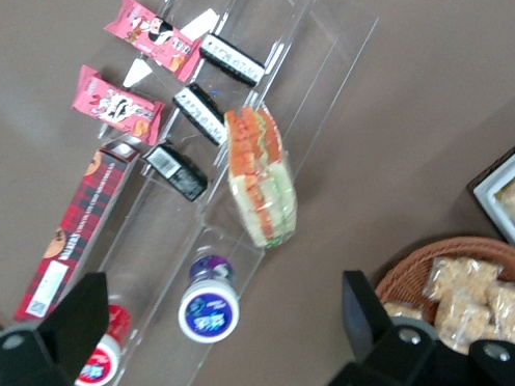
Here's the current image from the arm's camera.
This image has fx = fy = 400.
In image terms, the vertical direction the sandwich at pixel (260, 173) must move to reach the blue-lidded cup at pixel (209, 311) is down.
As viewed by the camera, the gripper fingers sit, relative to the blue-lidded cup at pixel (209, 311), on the right.
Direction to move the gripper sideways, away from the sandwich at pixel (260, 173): left.
